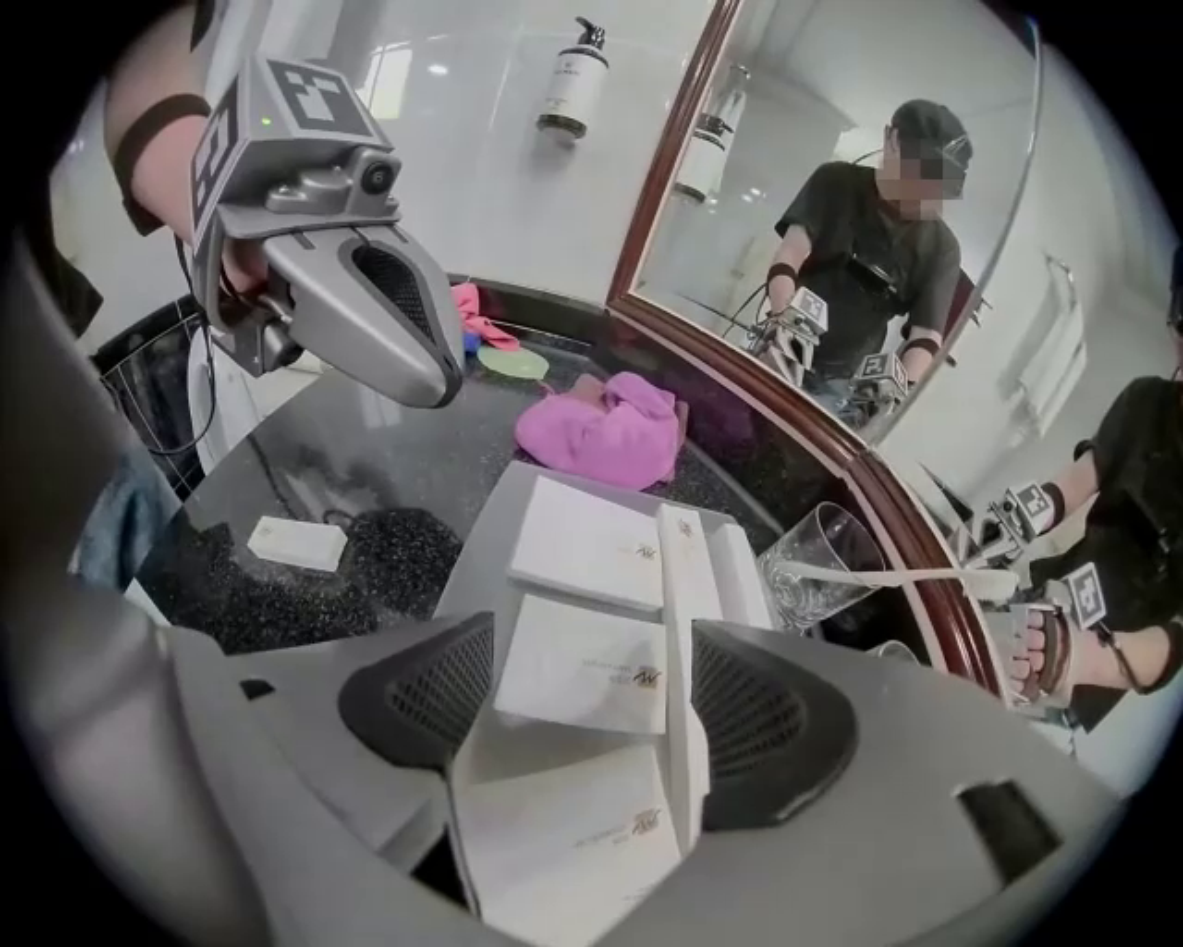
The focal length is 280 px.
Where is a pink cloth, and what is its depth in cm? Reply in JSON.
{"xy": [618, 431], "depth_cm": 25.6}
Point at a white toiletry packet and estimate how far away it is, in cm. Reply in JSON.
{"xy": [577, 666], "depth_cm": 10.6}
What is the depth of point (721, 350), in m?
0.284
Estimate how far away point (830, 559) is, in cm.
16.7
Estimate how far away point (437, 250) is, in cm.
34.0
